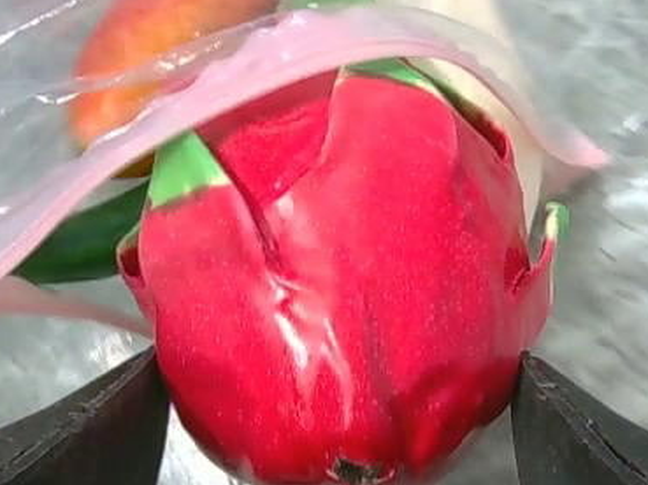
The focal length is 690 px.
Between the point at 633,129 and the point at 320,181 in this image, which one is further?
the point at 633,129

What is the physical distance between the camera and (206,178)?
12.5 cm

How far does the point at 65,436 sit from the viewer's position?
0.098m

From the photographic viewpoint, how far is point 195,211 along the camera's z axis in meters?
0.125

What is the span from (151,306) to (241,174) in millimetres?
30

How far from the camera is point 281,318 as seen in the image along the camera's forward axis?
4.46 inches

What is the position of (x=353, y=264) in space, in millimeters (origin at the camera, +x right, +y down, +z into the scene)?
(5, 4, 115)

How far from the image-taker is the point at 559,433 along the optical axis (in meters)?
0.106

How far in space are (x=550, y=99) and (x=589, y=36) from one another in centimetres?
3.1

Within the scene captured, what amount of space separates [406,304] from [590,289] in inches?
5.64

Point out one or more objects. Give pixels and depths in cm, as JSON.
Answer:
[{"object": "red fake fruit", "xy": [336, 280], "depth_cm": 11.4}]

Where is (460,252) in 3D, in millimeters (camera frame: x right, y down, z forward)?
(24, 2, 121)

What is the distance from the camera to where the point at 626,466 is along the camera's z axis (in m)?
0.083

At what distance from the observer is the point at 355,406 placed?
4.22 inches

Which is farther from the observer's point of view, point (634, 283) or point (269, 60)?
point (634, 283)

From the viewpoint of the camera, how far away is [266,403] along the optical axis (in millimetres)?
113

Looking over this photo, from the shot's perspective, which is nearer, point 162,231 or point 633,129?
point 162,231

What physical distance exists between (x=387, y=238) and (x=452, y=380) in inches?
1.05
